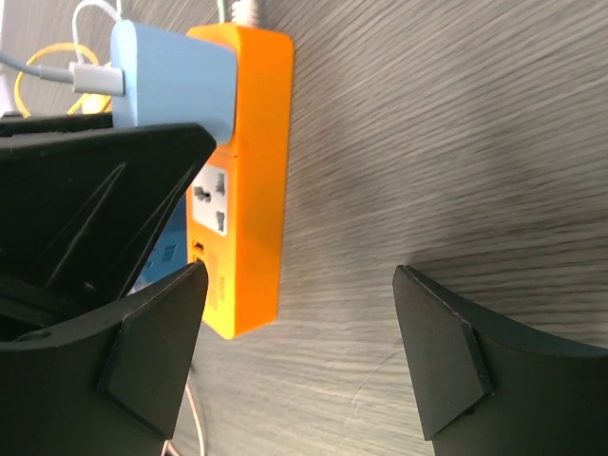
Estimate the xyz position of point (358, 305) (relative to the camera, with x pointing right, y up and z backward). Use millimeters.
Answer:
(25, -36, -172)

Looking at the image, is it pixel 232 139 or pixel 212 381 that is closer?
pixel 232 139

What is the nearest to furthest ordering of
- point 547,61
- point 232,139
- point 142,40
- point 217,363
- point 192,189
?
point 547,61 → point 142,40 → point 232,139 → point 192,189 → point 217,363

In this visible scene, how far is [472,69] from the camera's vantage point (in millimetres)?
120

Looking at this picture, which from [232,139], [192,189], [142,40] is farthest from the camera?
[192,189]

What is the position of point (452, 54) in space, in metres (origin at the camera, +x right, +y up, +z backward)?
(0.049, 0.058, -0.124)

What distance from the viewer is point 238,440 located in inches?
11.13

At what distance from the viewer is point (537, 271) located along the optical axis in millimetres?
117

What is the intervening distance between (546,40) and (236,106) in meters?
0.114

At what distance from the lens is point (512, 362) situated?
66mm

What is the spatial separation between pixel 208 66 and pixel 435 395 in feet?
0.459

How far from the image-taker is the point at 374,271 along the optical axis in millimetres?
163

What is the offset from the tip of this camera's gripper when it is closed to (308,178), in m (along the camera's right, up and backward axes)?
(0.004, 0.042, -0.032)

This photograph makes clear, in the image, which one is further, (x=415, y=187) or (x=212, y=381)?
(x=212, y=381)

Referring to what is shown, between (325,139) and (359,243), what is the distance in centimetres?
5.0

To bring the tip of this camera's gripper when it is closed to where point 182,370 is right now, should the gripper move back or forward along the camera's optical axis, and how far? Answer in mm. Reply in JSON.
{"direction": "back", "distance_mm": 26}

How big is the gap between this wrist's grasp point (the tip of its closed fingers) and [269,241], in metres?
0.050

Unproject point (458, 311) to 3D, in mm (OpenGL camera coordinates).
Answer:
(39, -22, -96)

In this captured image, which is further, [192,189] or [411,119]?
[192,189]

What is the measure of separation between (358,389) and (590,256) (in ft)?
0.389

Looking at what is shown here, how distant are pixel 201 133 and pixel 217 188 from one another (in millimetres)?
41

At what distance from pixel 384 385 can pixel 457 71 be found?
134mm

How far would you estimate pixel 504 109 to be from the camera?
0.115 meters

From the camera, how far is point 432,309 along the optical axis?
10.7 centimetres

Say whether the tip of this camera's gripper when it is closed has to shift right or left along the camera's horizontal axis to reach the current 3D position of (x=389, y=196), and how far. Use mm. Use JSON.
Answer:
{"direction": "right", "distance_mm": 37}

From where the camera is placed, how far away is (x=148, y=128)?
132 millimetres

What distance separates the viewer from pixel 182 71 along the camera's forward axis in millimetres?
139
